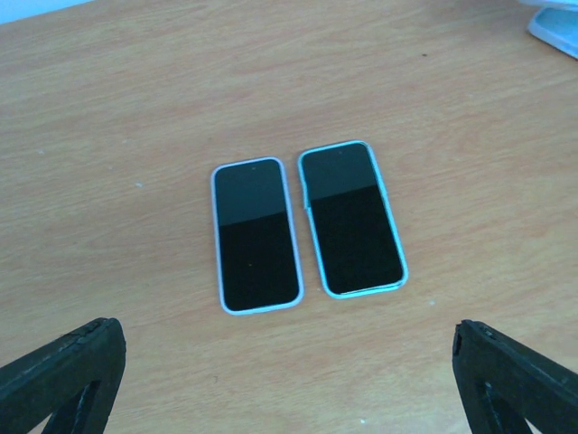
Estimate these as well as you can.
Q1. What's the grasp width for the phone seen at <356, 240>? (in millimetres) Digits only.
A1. 77

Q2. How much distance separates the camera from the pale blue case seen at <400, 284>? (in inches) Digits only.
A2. 12.1

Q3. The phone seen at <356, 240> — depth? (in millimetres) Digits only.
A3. 328

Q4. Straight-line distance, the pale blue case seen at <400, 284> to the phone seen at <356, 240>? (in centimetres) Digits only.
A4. 5.5

